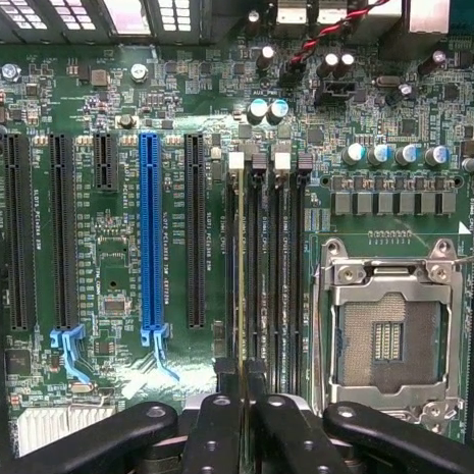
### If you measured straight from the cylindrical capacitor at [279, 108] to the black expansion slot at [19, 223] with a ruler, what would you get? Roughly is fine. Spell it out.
one hundred thirty-one millimetres

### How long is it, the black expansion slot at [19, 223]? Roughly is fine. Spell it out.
eighty-nine millimetres

